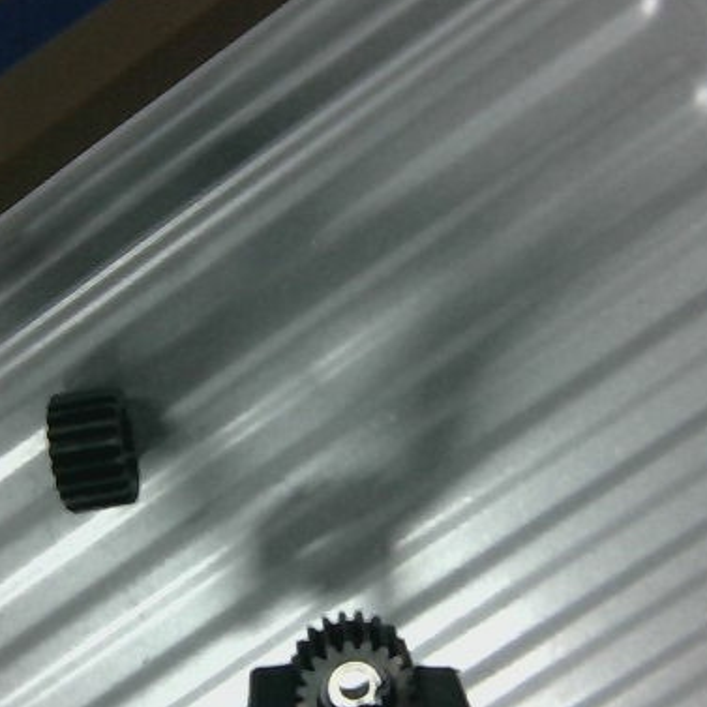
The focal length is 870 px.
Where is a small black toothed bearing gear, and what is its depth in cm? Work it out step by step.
Pixel: (353, 662)
Edges: (299, 681), (411, 681)
Span in the image = 411 - 299 = 112 px
Physical span ≈ 1.9 cm
Distance from the camera = focal length · physical span / span in the image = 870 · 1.9 / 112 = 14.8 cm
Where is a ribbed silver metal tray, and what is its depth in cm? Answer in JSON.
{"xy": [479, 287], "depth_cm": 16.4}
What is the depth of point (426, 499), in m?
0.172
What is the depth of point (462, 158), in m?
0.158
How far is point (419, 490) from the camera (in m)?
0.172
